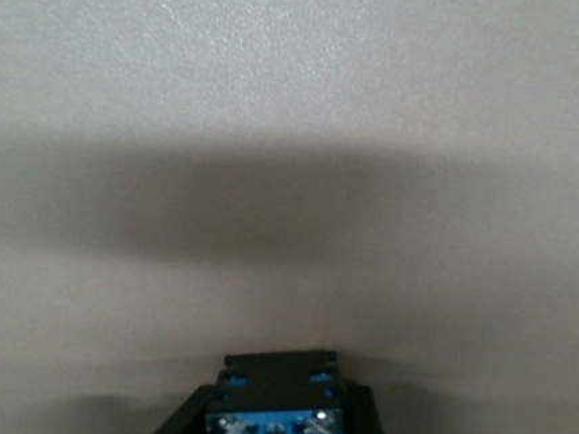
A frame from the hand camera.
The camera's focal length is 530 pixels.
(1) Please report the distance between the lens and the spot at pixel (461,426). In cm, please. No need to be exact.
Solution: Estimated at 16 cm.
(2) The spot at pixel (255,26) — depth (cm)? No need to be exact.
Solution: Roughly 13 cm from the viewpoint.
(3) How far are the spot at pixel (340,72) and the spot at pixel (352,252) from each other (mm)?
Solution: Roughly 49 mm in a straight line.
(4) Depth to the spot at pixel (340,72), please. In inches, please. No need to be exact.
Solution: Depth: 5 in.
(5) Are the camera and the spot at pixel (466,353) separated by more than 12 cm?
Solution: yep
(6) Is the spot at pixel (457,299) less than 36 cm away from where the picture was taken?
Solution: yep
